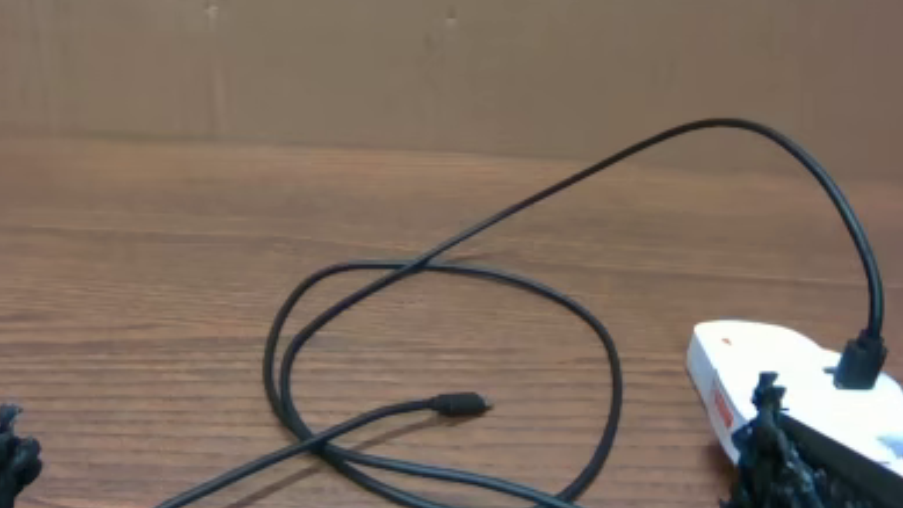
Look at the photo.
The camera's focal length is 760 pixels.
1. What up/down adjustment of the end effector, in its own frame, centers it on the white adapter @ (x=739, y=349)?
Down by 0.155 meters.
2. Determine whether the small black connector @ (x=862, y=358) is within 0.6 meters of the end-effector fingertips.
Yes.
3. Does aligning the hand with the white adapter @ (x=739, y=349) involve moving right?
Yes.
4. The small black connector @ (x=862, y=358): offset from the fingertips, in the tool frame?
Right by 0.186 meters, down by 0.115 meters and forward by 0.163 meters.
